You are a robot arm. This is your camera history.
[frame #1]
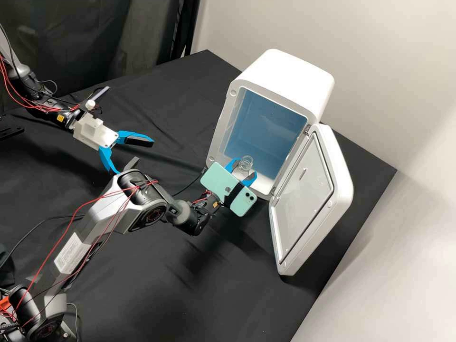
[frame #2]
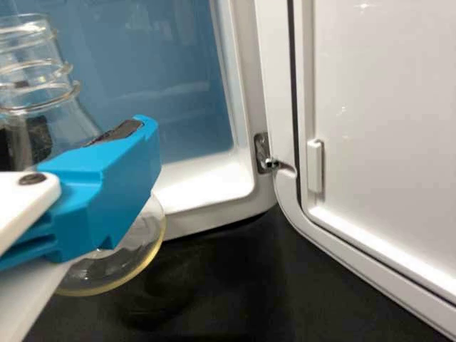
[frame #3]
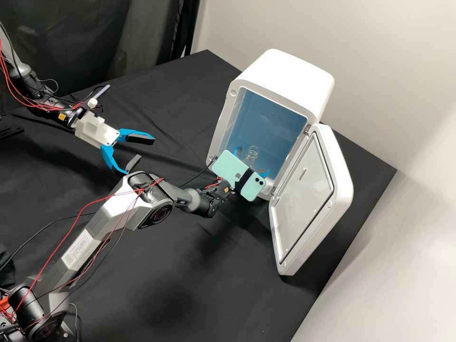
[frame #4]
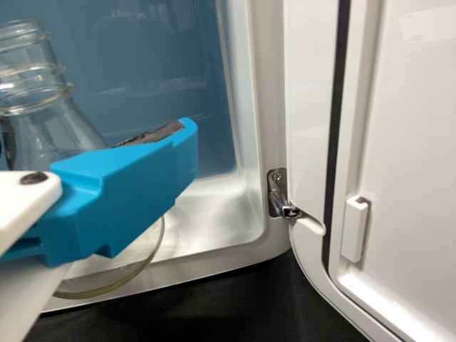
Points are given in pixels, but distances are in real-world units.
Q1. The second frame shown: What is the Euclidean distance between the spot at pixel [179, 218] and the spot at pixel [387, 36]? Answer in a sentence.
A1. The distance is about 188 mm.

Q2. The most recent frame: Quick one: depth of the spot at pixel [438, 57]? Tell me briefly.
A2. Estimated at 91 mm.

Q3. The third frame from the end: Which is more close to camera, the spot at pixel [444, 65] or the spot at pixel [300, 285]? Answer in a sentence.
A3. That would be the spot at pixel [444, 65].

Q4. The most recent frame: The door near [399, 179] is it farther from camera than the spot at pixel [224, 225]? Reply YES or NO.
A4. NO.

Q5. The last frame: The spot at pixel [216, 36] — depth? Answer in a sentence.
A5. I'd estimate 219 mm.

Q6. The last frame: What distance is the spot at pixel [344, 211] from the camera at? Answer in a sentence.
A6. That's 140 mm.

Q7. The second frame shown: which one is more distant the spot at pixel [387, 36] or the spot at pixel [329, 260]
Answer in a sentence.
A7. The spot at pixel [329, 260] is deeper.

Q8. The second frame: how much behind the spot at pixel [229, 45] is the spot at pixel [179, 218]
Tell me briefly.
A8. 36 mm more distance.

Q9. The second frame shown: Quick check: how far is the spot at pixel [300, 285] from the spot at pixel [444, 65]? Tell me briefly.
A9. About 142 mm.

